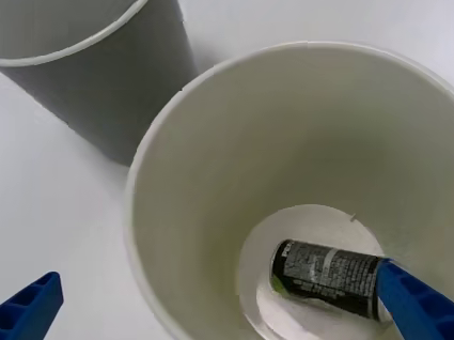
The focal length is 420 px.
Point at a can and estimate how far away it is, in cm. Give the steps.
Pixel: (326, 278)
Opposite edges: (323, 301), (338, 249)
Size in pixels = √((338 - 323)² + (301 - 249)²) = 54 px
Real size ≈ 4.6 cm
Distance = focal length · real size / size in pixels = 420 · 4.6 / 54 = 35.8 cm
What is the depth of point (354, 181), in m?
0.38
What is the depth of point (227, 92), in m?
0.29
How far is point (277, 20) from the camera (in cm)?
58.7
